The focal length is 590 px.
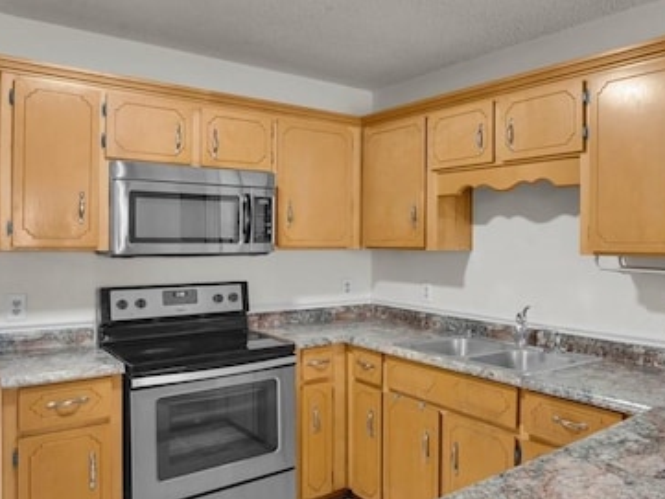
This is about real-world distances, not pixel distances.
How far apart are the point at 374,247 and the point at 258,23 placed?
138 cm

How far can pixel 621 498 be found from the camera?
3.62ft

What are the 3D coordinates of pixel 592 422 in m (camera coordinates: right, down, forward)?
(0.92, 0.61, 1.97)

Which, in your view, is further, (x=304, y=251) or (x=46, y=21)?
(x=304, y=251)

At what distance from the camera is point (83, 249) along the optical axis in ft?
9.28

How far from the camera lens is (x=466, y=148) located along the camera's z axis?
286 centimetres

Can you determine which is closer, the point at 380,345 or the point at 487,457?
the point at 487,457

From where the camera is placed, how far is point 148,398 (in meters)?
2.65

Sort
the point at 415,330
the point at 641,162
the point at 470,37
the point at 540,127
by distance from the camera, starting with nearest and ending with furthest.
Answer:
the point at 641,162 → the point at 540,127 → the point at 470,37 → the point at 415,330

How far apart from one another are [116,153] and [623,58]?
224cm

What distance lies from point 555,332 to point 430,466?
34.7 inches

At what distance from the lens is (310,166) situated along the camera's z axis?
3.44 metres

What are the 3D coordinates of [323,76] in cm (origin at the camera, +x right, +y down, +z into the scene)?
(-4, -110, 378)

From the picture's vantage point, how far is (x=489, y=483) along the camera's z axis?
1.21m

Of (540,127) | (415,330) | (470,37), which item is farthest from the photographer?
(415,330)

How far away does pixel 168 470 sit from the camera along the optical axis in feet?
8.92

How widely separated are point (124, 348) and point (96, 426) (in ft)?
1.63

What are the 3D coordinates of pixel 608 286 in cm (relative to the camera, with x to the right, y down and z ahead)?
(126, 17, 253)

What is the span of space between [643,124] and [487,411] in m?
1.31

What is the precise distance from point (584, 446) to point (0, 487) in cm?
224

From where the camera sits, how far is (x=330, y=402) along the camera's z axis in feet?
10.5

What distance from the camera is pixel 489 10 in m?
2.57

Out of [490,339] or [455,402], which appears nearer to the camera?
[455,402]
